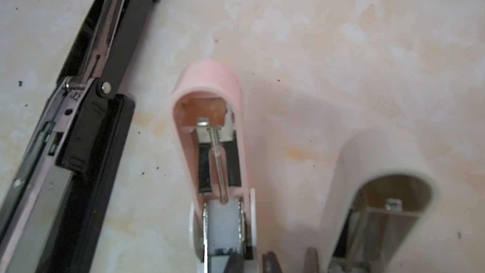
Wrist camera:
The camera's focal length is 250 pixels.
To centre the long black stapler located at (x=83, y=140) in view, should the wrist camera pan right or left?
left
Consider two claims. First: the long black stapler located at (x=83, y=140) is farther from the lens than the small white stapler located at (x=359, y=156). Second: the small white stapler located at (x=359, y=156) is farther from the lens than the long black stapler located at (x=83, y=140). Which one is correct, the second claim or the first claim?
the first claim
Suppose you list the objects from nearest to farthest relative to the camera. Is the small white stapler located at (x=359, y=156) listed earlier than the long black stapler located at (x=83, y=140)?
yes
To make space for a caption beside the long black stapler located at (x=83, y=140), away from the small white stapler located at (x=359, y=156), should the image be padded on the left or right edge?
left
